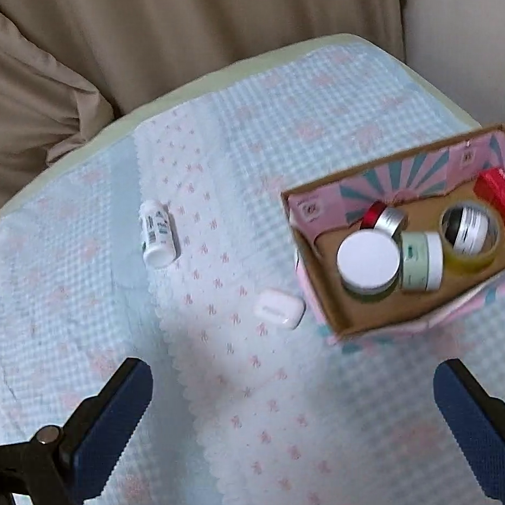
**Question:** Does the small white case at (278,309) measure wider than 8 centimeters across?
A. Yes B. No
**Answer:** B

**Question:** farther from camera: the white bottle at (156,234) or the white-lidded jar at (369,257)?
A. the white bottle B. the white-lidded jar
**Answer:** A

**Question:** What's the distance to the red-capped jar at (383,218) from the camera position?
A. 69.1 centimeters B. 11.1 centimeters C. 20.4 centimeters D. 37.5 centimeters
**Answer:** D

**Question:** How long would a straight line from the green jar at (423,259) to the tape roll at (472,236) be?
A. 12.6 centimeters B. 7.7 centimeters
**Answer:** B

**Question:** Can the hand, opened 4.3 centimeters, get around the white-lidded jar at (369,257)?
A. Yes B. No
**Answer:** B

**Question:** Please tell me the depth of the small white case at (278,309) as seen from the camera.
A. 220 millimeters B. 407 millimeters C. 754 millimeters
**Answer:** B

